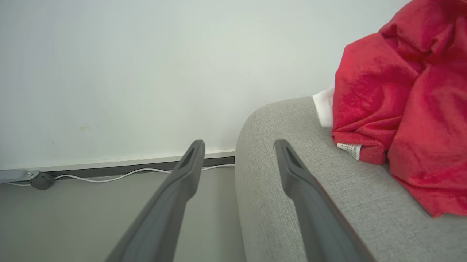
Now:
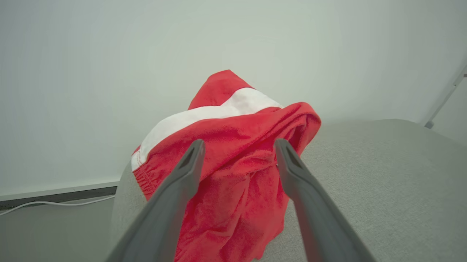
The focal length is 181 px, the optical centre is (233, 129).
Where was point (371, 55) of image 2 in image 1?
out of view
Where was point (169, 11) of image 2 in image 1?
out of view
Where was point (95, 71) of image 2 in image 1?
[217, 64]
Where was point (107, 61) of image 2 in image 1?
[228, 53]
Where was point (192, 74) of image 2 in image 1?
[305, 59]
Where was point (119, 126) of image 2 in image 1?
[228, 119]
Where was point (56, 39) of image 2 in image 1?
[189, 35]
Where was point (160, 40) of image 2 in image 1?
[279, 25]
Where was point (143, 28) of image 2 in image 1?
[265, 14]
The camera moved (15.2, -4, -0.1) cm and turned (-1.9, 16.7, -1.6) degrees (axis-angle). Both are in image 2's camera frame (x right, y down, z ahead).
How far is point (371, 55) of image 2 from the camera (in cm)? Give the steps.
Same point in image 1: out of view, so can't triangulate
Depth ≈ 51.0 cm
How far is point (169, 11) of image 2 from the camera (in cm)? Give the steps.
Same point in image 1: out of view, so can't triangulate
Depth ≈ 36.2 cm
